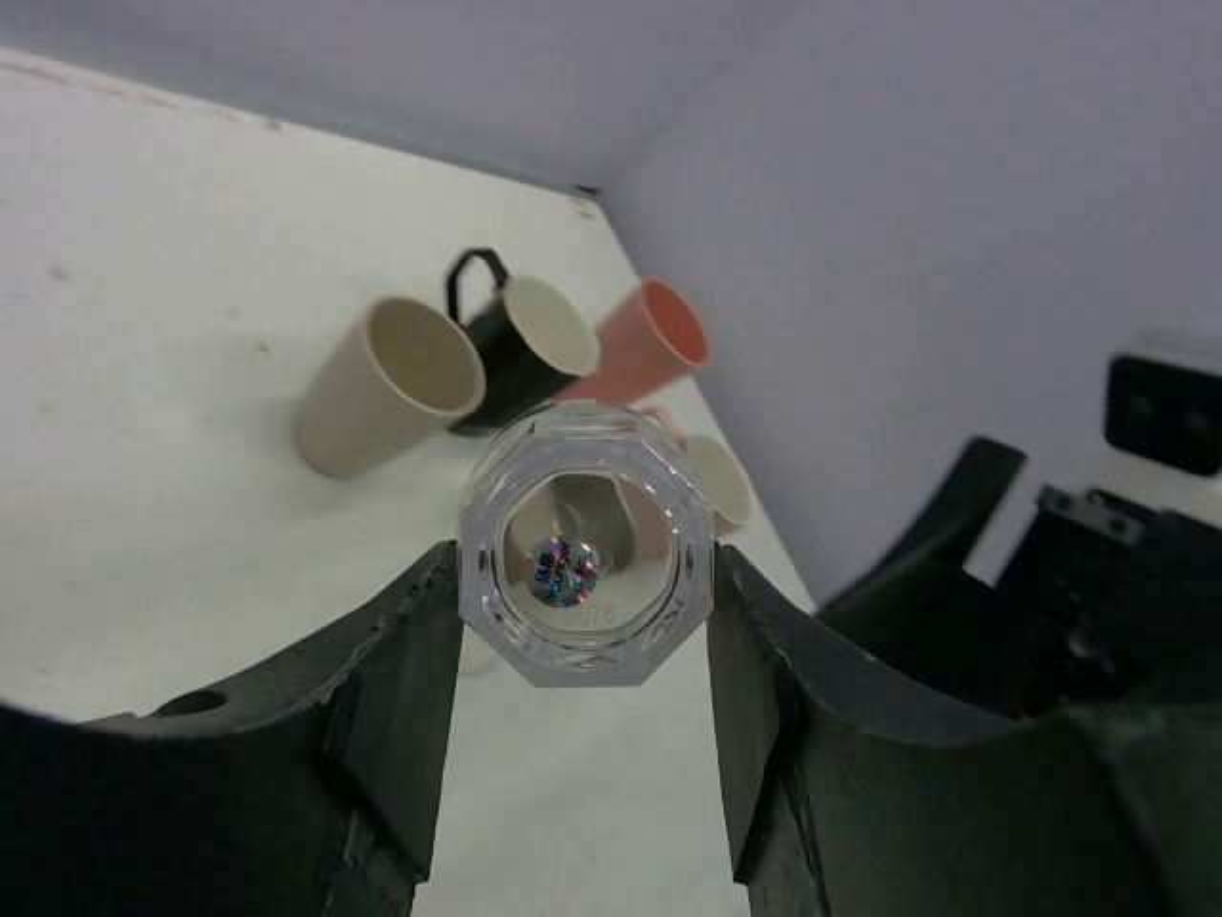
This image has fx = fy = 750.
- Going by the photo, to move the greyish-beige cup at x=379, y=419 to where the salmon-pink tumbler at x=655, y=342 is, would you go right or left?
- right
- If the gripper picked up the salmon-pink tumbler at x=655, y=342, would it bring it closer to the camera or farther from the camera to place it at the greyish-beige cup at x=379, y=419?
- closer
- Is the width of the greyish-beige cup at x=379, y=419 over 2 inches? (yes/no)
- yes
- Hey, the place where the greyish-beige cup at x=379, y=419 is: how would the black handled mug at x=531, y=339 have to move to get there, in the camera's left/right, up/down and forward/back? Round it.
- left: 3 inches; down: 2 inches; back: 5 inches
